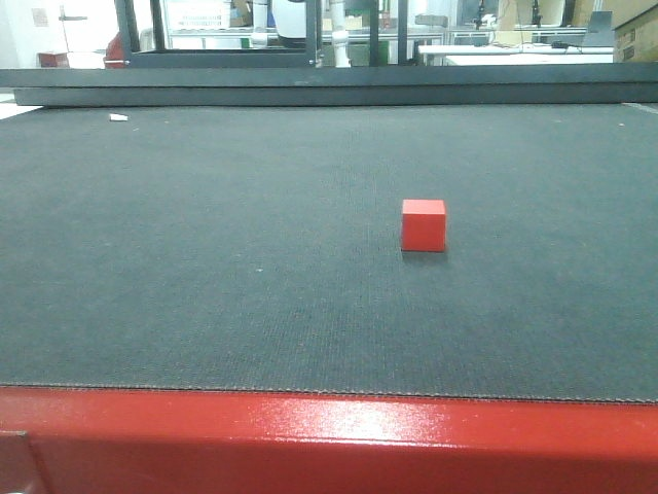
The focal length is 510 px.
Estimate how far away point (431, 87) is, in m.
1.054
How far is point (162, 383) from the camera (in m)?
0.280
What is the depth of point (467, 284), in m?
0.375
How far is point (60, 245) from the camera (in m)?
0.462
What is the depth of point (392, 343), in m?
0.310
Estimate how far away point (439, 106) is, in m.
1.066
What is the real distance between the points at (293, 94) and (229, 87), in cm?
13.8
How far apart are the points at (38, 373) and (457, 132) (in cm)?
71.4
